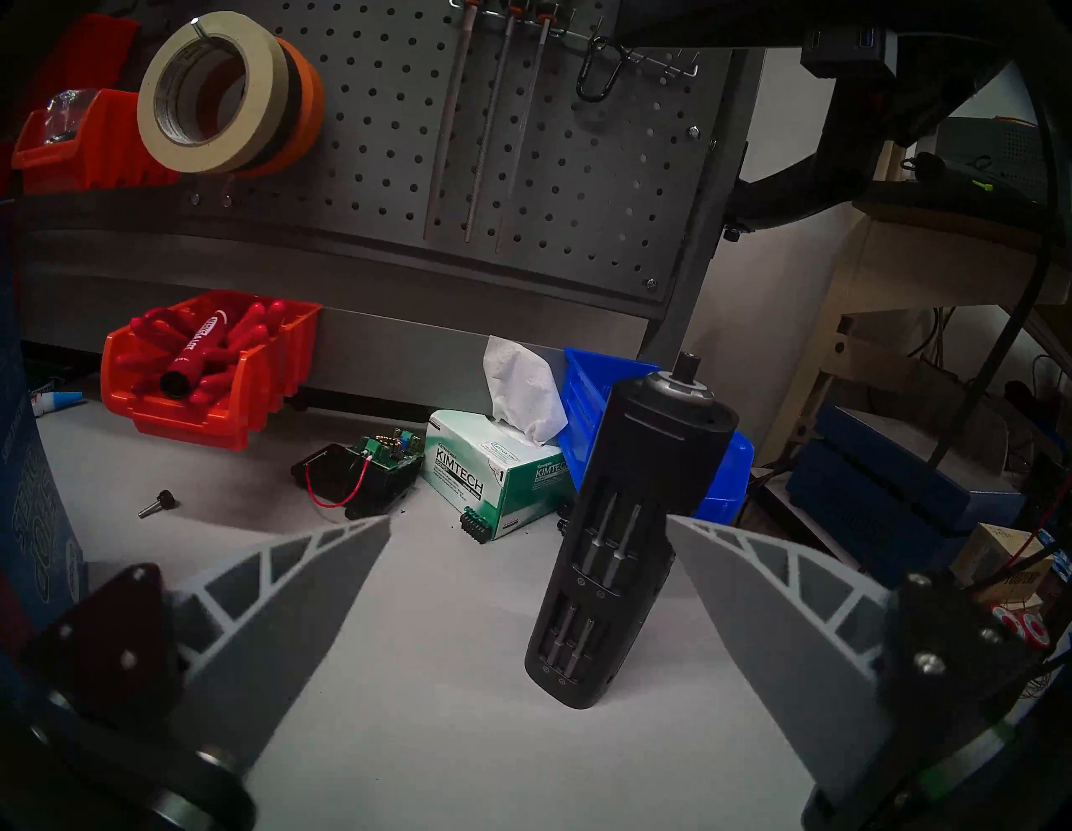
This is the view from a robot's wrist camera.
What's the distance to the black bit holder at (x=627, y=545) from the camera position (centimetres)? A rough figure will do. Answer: Roughly 19 centimetres from the viewpoint.
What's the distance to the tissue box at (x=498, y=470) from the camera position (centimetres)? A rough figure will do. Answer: Roughly 34 centimetres from the viewpoint.
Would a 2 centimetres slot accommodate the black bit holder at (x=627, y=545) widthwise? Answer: No.
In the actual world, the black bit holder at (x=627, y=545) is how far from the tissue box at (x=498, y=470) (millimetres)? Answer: I get 166 millimetres.
